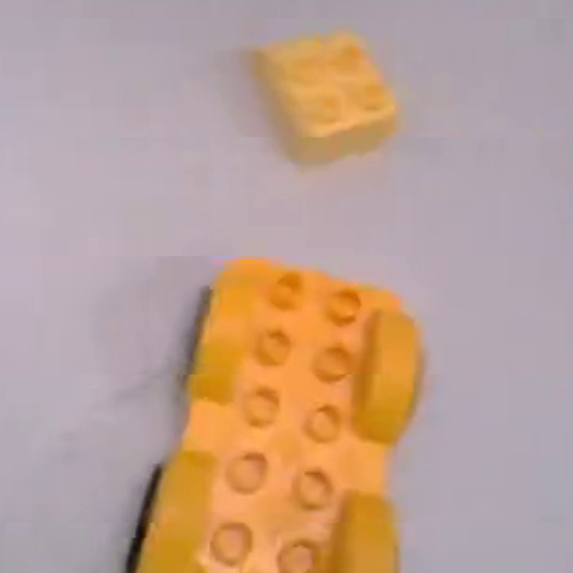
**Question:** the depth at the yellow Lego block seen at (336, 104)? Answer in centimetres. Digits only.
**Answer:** 23.2

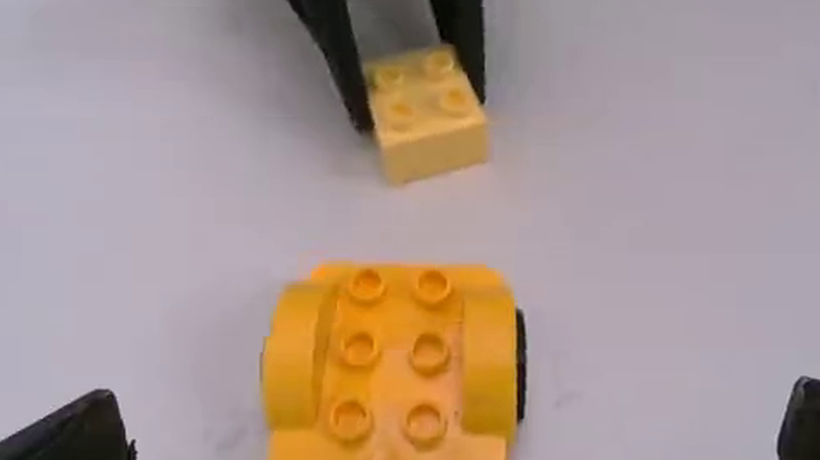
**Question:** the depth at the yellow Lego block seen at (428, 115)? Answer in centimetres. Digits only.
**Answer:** 20.1

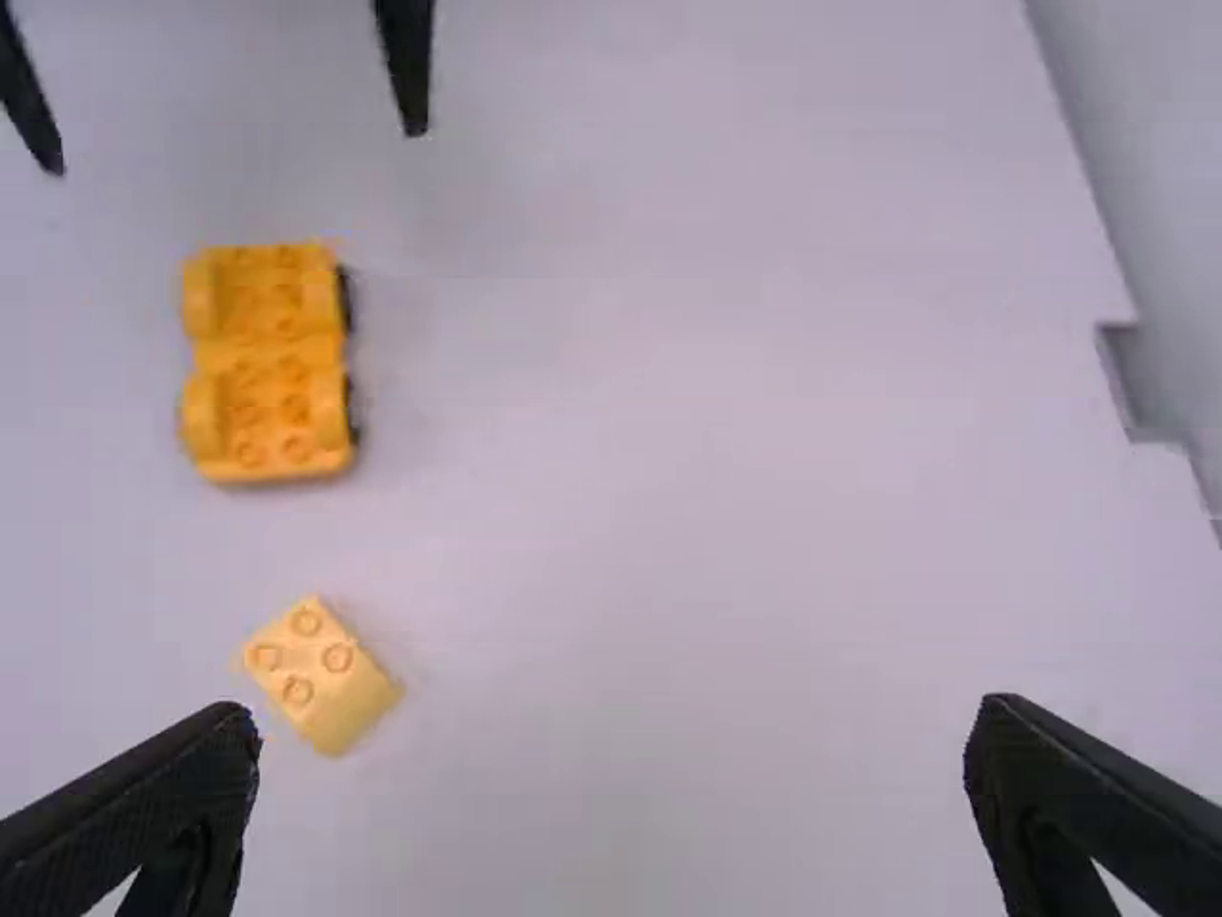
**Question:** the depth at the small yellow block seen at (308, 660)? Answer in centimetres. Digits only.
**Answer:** 25.1

